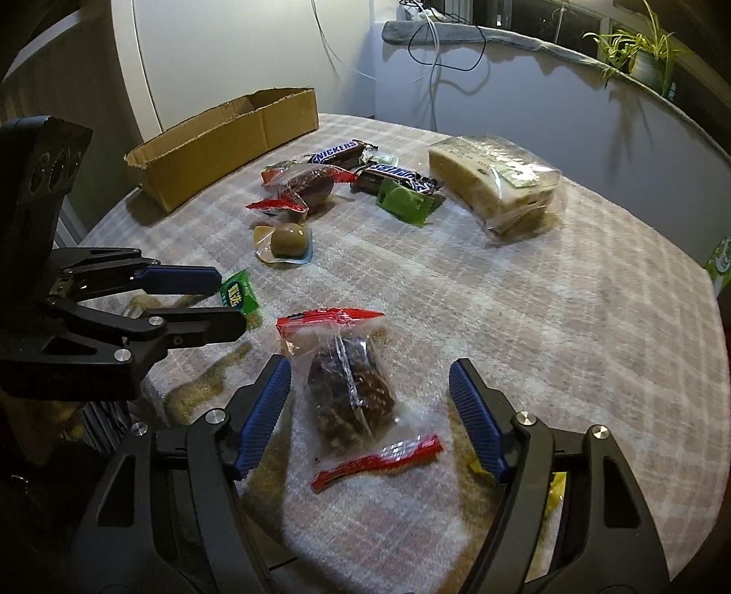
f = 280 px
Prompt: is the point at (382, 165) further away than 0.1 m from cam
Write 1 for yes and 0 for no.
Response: 1

